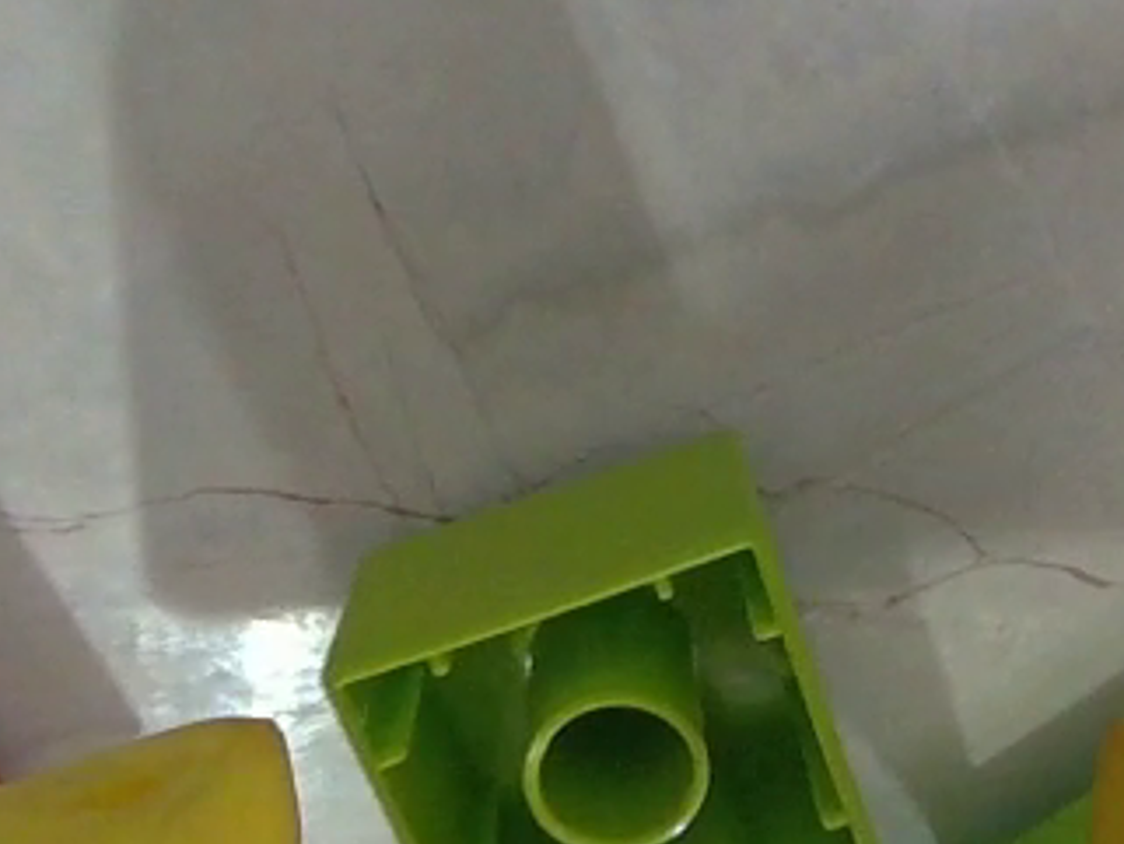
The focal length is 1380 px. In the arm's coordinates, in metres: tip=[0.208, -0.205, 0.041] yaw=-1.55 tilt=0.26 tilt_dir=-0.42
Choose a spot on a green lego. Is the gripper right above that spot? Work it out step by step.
Green lego: at (635, 775)
Where the gripper would land: (682, 748)
Offset right in the image ≈ -0.003 m
Offset up in the image ≈ -0.004 m
Image right, in the arm's axes = (cos(yaw), sin(yaw)) = (cos(-1.55), sin(-1.55)) = (0.021, -1.000)
Image up, in the arm's axes = (-sin(yaw), cos(yaw)) = (1.000, 0.021)
Move = offset right × image right + offset up × image up = -0.003 × (0.021, -1.000) + (-0.004) × (1.000, 0.021) = (-0.004, 0.003) m
Goal = tip + move = (0.208, -0.205) + (-0.004, 0.003) = (0.204, -0.202) m
Distance to move = √((-0.004)² + 0.003²) = 0.005 m
Lined up (within 0.02 m)? 0.005 < 0.02, so yes
